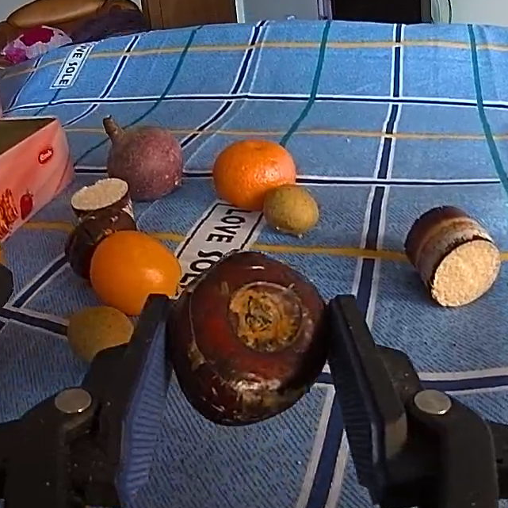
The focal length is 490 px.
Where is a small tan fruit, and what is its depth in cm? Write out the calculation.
Location: (292, 210)
Endpoints: (271, 191), (310, 229)
Apparent span = sqrt((310 - 271)**2 + (229 - 191)**2) = 54 px
Actual span ~ 2.8 cm
Depth = focal length * actual span / apparent span = 490 * 2.8 / 54 = 25.4 cm
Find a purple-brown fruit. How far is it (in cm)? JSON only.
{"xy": [248, 338], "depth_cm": 10.1}
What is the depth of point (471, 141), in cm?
33.3
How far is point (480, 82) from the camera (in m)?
0.416
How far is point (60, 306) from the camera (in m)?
0.212
